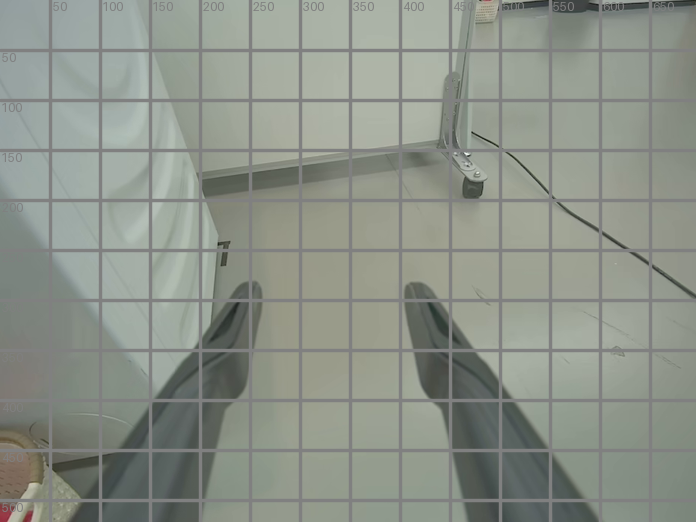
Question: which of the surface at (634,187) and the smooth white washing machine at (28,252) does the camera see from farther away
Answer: surface at (634,187)

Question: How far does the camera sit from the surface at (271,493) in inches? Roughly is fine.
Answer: 15

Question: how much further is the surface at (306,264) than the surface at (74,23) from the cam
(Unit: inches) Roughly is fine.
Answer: 15

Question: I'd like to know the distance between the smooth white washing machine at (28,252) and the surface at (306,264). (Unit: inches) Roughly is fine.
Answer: 20

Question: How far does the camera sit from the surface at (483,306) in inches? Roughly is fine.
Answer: 24

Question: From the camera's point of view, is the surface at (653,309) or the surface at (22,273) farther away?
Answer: surface at (653,309)

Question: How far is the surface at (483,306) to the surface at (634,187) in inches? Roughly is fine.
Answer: 21

